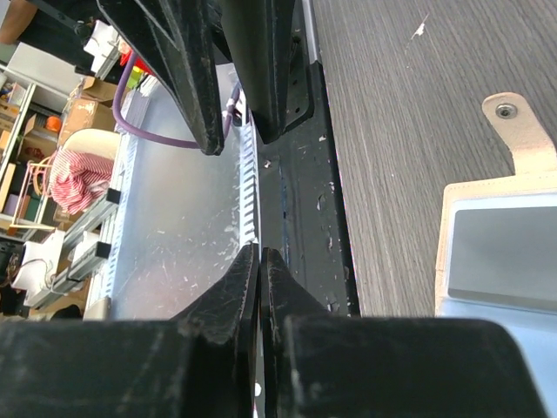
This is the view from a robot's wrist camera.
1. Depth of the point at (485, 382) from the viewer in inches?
1.2 inches
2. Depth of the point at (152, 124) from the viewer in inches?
28.9 inches
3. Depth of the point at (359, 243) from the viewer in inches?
11.6 inches
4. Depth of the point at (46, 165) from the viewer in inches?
139.4 inches
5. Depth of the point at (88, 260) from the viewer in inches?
27.6 inches
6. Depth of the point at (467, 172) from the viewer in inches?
9.8 inches
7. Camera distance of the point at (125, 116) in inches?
29.8 inches
